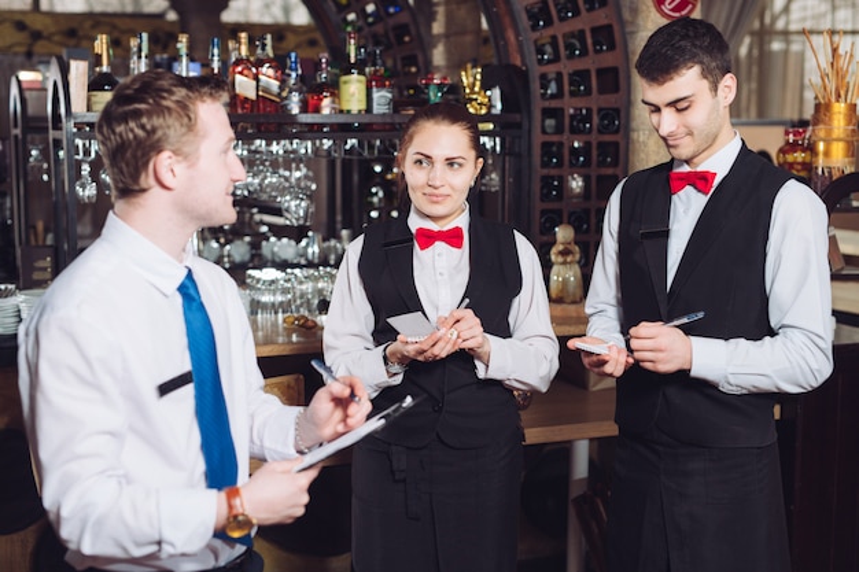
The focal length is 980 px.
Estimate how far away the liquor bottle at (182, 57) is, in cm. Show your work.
Opposite edges: (182, 32), (181, 75)
Physical size ≈ 16.6 cm
Apparent size = √((182 − 181)² + (75 − 32)²) = 43 px
Depth = focal length × physical size ÷ apparent size = 980 × 16.6 ÷ 43 = 378.3 cm
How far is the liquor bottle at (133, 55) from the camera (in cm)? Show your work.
Opposite edges: (135, 35), (134, 75)
Physical size ≈ 15.1 cm
Apparent size = √((135 − 134)² + (75 − 35)²) = 40 px
Depth = focal length × physical size ÷ apparent size = 980 × 15.1 ÷ 40 = 369.9 cm
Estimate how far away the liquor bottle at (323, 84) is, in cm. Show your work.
Opposite edges: (322, 53), (322, 114)
Physical size ≈ 23.3 cm
Apparent size = 114 − 53 = 61 px
Depth = focal length × physical size ÷ apparent size = 980 × 23.3 ÷ 61 = 374.3 cm
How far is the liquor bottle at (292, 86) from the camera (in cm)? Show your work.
Opposite edges: (293, 51), (293, 114)
Physical size ≈ 24.3 cm
Apparent size = 114 − 51 = 63 px
Depth = focal length × physical size ÷ apparent size = 980 × 24.3 ÷ 63 = 378.0 cm
